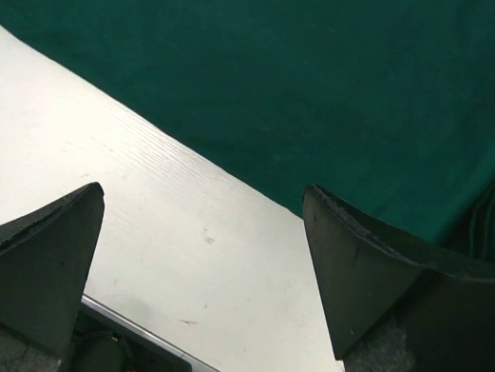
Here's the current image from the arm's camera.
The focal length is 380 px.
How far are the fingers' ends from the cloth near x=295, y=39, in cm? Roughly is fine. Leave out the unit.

23

